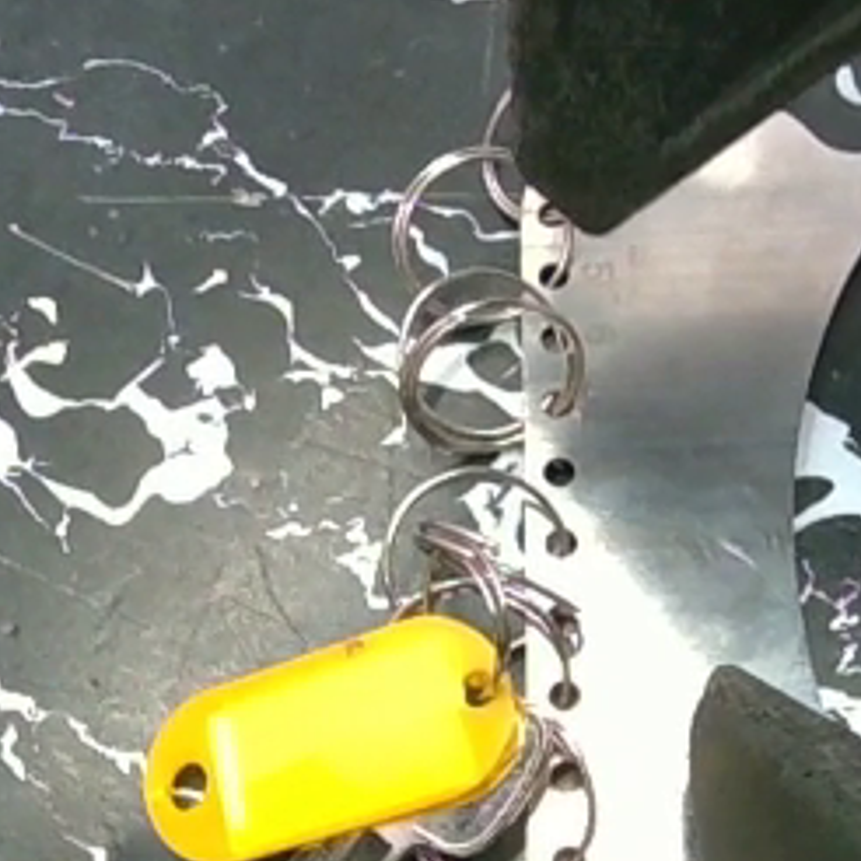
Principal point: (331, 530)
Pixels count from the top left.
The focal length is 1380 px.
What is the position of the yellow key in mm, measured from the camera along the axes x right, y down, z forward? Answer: (5, 23, 159)
